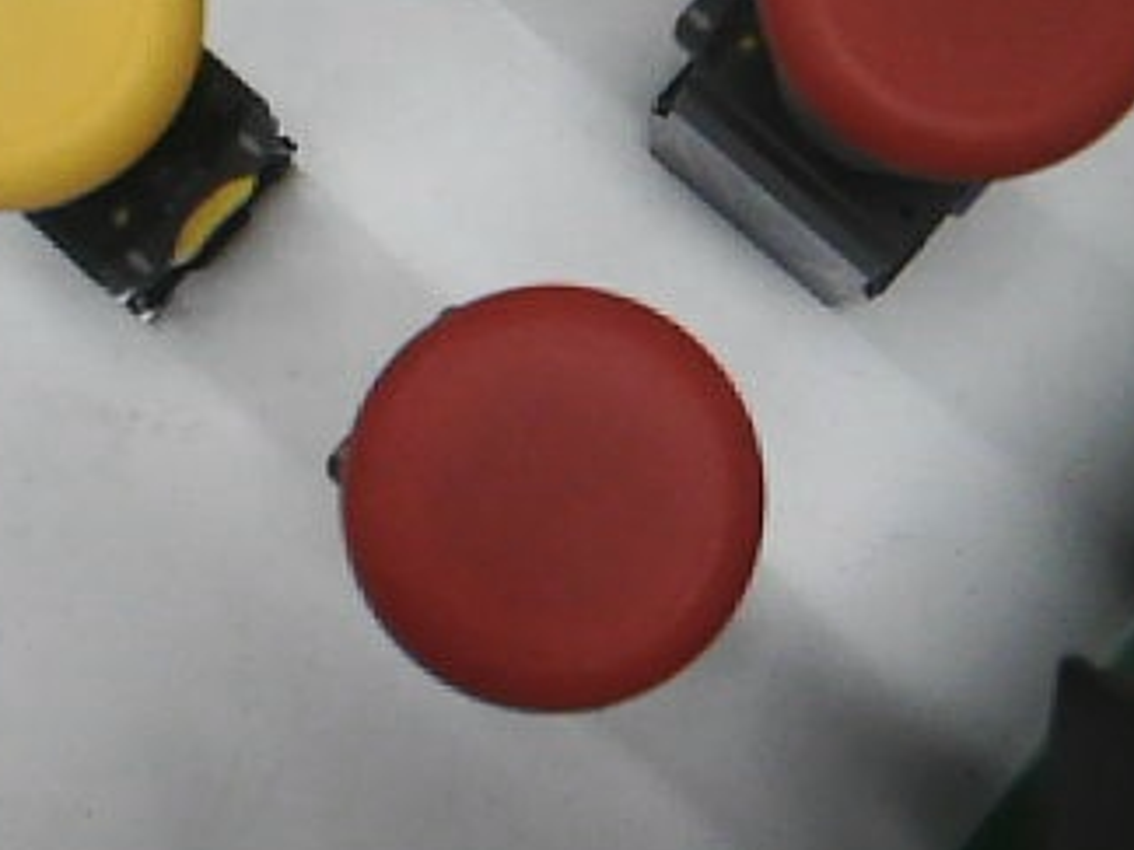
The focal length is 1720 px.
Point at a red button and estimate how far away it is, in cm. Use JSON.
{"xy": [547, 463], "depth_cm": 15.4}
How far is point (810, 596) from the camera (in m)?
0.228
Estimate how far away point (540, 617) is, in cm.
15.3
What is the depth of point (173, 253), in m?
0.193
